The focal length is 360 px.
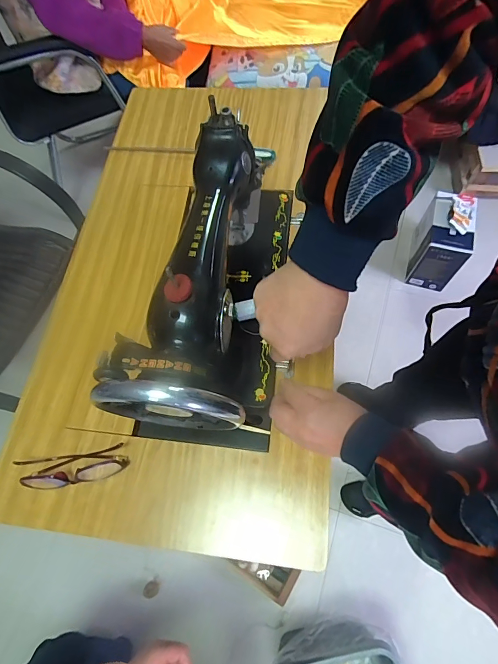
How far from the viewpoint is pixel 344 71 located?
23.5 centimetres

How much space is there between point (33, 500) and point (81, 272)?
1.075ft

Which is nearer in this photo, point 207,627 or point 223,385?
point 223,385

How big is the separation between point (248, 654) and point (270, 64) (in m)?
1.825

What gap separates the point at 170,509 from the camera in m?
0.438

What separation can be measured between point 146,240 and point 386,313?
3.273 ft

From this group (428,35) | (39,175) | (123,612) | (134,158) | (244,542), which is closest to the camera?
(428,35)

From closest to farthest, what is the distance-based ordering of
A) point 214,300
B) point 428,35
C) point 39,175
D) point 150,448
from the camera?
point 428,35 < point 214,300 < point 150,448 < point 39,175

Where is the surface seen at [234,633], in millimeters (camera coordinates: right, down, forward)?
(-41, 880, 1053)

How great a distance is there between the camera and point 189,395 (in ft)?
0.916

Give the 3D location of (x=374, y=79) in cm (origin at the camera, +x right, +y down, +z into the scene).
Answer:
(7.8, -15.7, 22.4)

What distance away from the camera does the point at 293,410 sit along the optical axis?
0.427 m

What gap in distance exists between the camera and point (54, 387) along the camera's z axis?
1.679 ft

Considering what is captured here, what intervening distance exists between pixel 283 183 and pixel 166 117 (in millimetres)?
281

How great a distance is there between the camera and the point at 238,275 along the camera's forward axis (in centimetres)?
55.6

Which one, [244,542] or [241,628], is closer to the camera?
[244,542]

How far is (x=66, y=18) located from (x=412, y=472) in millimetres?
1298

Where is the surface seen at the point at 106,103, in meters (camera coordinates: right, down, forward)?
(-0.463, -0.744, 1.174)

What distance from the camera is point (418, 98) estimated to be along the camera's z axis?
0.224 metres

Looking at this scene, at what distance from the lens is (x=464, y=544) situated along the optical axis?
0.294 meters

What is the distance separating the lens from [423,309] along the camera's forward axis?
50.90 inches

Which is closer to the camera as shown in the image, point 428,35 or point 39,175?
point 428,35

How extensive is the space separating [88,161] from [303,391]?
1839mm
